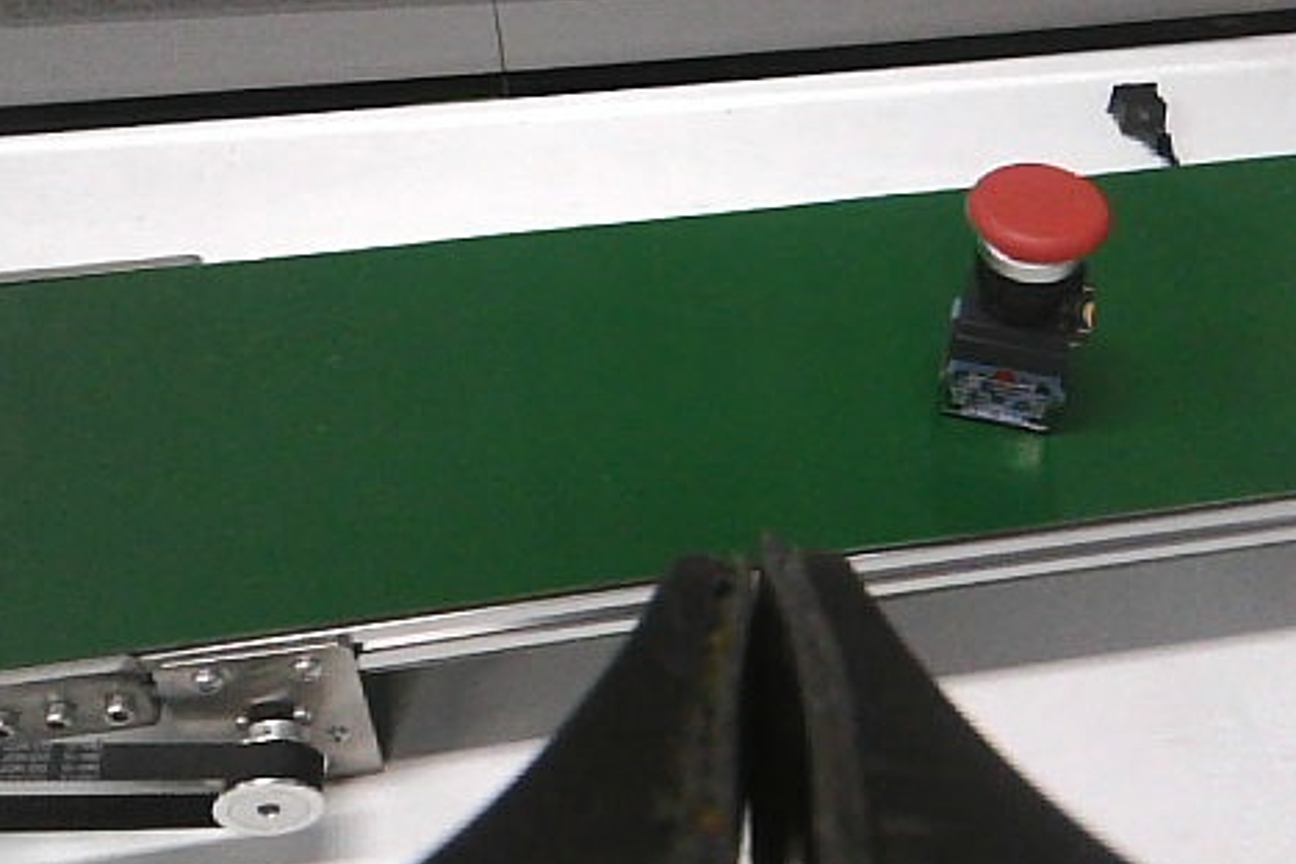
Edge to edge, the red button at (1034, 211) spans 3.6 cm.
The range from the camera to the red button at (1034, 211) is 35.6 cm.
Seen from the camera, the green conveyor belt at (234, 450) lies at a depth of 39.4 cm.
